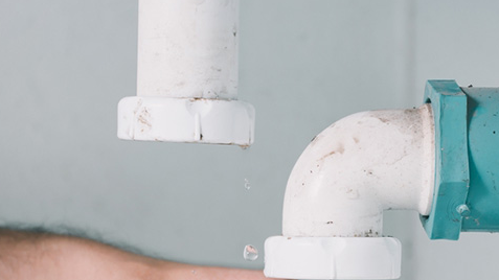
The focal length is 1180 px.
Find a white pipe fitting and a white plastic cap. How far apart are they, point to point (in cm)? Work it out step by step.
White pipe fitting: at (353, 196), depth ≈ 44.9 cm
White plastic cap: at (332, 258), depth ≈ 44.8 cm
Difference across the image ≈ 2.5 cm
Depth difference = 44.9 - 44.8 = 0.1 cm
Straight-line distance = √(difference across the image² + depth difference²) = √(2.5² + 0.1²) = 2.5 cm
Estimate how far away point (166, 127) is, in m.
0.46
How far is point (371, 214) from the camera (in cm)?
45.5
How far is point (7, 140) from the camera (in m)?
0.72
